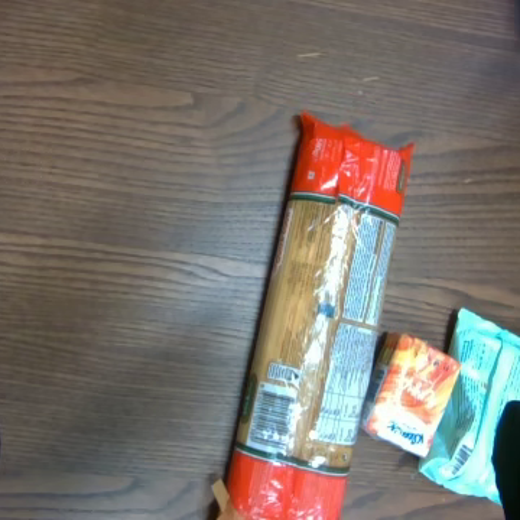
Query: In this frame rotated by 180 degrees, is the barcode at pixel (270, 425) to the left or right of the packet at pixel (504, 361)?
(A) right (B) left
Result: (A)
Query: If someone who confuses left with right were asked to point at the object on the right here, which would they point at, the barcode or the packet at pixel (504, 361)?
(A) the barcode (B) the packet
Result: (A)
